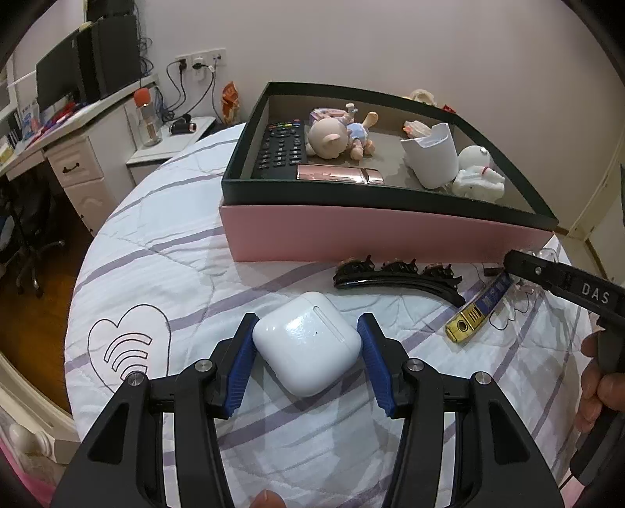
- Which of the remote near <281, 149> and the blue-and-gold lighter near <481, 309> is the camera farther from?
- the remote
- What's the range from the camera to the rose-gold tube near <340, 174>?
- 13.0 cm
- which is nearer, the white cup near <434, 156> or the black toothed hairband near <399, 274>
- the black toothed hairband
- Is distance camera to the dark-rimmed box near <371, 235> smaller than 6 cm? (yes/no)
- no
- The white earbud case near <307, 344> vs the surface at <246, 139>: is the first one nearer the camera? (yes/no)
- yes
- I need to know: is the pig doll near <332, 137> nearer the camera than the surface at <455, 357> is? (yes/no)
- no
